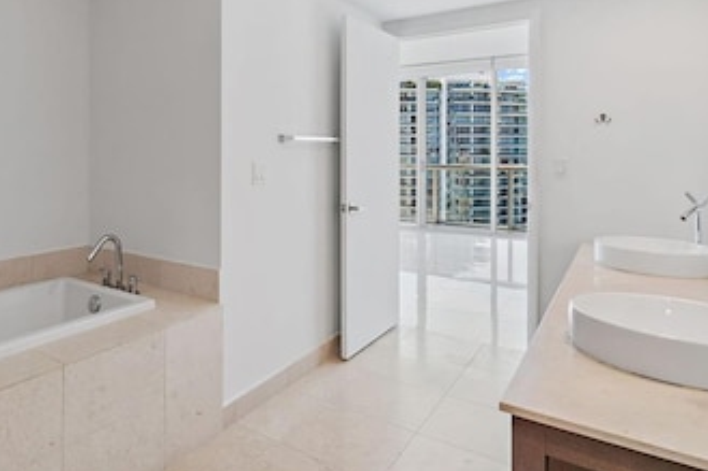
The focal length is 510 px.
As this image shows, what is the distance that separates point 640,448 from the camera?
3.85 ft

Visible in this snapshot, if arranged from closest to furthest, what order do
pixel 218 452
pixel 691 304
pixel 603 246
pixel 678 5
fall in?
pixel 691 304 < pixel 218 452 < pixel 603 246 < pixel 678 5

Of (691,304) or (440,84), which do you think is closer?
(691,304)

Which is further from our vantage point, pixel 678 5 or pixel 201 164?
pixel 678 5

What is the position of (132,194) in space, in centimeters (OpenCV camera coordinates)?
(-118, -21, 250)

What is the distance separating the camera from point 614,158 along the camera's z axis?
3.39m

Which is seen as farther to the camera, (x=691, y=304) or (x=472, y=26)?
(x=472, y=26)

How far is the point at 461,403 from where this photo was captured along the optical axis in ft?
9.59

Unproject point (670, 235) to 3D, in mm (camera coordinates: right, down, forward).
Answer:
(1655, -49, 3356)

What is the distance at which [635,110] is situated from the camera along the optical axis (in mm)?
3309

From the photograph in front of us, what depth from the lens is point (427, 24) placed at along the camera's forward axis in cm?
374

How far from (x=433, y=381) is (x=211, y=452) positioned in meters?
1.36

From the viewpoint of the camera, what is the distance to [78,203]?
103 inches

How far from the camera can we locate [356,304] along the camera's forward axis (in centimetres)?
334

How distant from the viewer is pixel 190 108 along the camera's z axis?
2250mm

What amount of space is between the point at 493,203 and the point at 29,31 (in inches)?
207

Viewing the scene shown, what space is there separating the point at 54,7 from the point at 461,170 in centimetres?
495

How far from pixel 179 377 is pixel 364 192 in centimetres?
171

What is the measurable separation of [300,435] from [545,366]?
133 centimetres

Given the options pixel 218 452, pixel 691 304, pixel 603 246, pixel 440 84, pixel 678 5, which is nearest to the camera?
pixel 691 304

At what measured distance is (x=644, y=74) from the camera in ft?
10.7

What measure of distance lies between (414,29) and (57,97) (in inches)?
101

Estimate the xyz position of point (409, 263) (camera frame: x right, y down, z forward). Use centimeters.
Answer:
(51, 25, 601)
